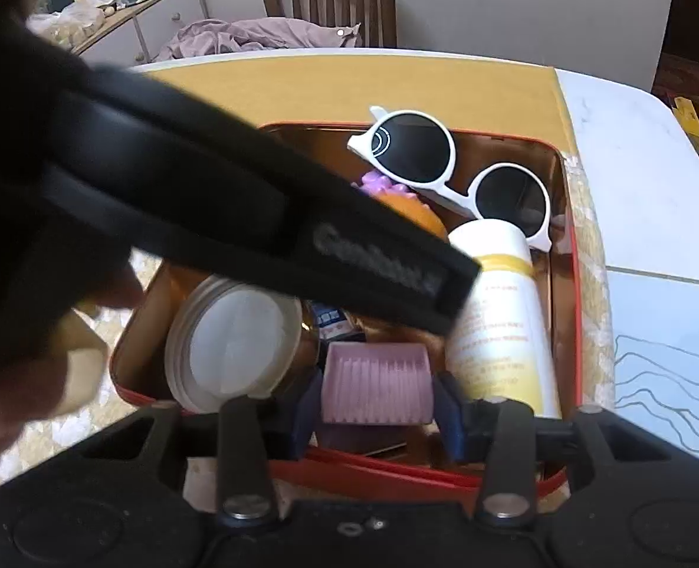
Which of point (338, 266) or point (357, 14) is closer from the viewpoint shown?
point (338, 266)

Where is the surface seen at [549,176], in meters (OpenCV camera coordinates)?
(0.110, -0.059, 0.220)

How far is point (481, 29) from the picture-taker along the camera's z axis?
97.0 centimetres

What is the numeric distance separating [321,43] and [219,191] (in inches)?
36.06

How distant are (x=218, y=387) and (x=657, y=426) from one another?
21.4 centimetres

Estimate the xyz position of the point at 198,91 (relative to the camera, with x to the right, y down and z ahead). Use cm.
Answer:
(-17.6, -21.8, 44.9)

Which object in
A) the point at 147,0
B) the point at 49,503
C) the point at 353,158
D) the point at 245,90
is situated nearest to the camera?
the point at 49,503

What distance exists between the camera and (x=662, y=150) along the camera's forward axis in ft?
0.99

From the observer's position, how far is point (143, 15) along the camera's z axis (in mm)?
850

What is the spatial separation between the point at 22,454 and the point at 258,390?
0.19m

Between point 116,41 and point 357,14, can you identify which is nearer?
point 116,41

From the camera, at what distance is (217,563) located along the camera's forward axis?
46 mm

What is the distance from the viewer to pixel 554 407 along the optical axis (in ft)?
0.47

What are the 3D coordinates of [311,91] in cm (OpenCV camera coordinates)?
(-4.0, -18.9, 40.4)

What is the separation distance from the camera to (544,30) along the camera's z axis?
91.7 centimetres

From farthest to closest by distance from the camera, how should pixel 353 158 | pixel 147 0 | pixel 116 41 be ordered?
pixel 147 0, pixel 116 41, pixel 353 158

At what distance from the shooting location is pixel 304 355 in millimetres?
180

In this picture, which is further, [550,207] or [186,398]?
[550,207]

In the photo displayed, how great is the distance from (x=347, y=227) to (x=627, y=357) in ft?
0.69

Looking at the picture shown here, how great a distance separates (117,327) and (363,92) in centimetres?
29.6

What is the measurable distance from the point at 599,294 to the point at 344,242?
22.0cm

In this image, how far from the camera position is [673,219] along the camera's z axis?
10.00 inches

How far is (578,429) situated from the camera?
7.8cm
